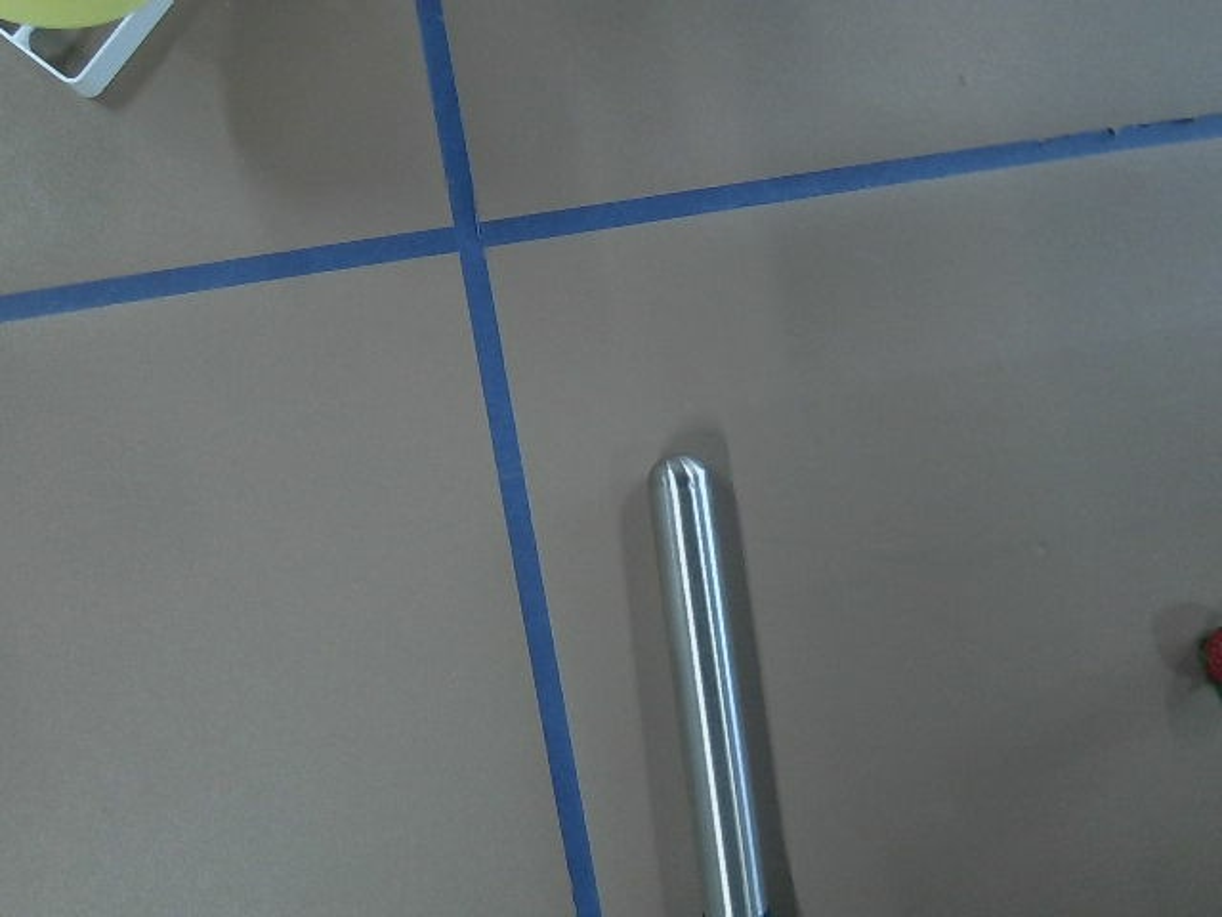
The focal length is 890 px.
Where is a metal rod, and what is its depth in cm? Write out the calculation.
Position in the image: (684, 516)
Edges: (675, 692), (736, 684)
Span in the image = √((736 - 675)² + (692 - 684)²) = 62 px
Real span ≈ 2.3 cm
Depth = focal length × real span / span in the image = 890 × 2.3 / 62 = 33.0 cm
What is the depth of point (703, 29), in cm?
34.8
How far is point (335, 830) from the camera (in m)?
0.34
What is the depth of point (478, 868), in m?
0.34
